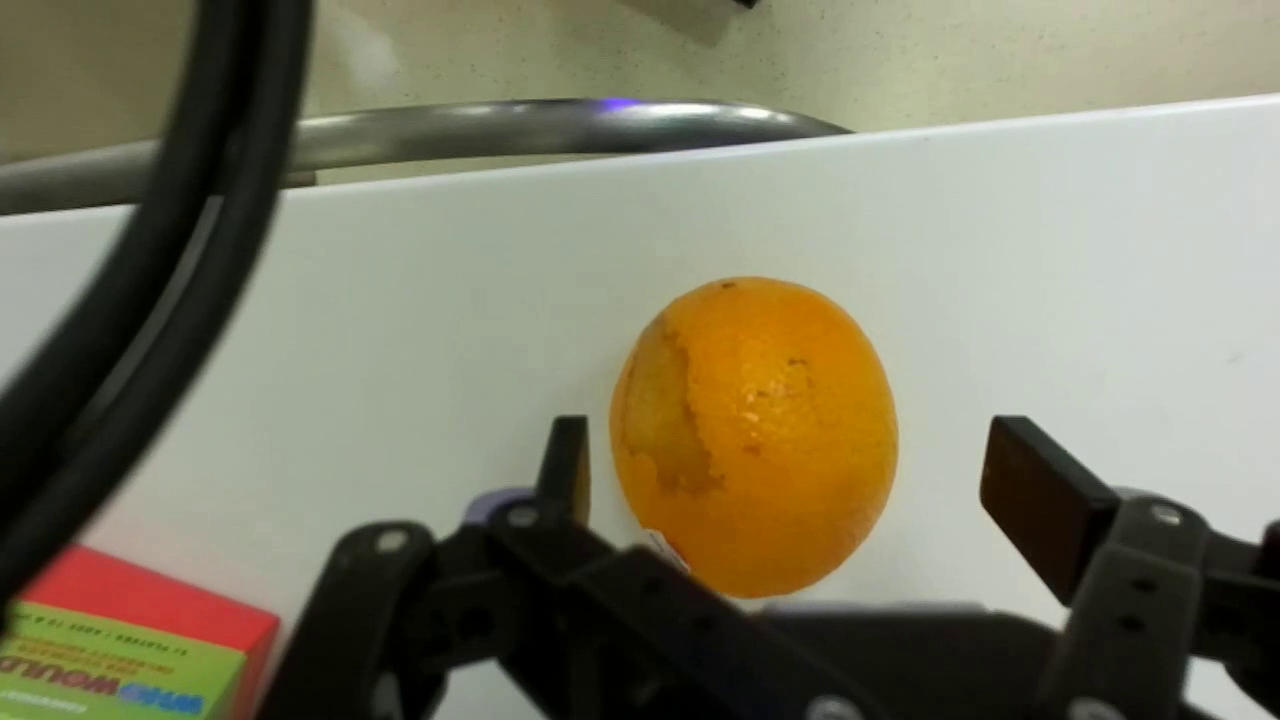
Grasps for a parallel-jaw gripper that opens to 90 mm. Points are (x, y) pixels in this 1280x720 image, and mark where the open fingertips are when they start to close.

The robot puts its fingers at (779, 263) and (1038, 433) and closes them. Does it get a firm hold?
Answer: No

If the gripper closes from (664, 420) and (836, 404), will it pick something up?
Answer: No

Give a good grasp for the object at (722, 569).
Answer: [[617, 355], [889, 507]]

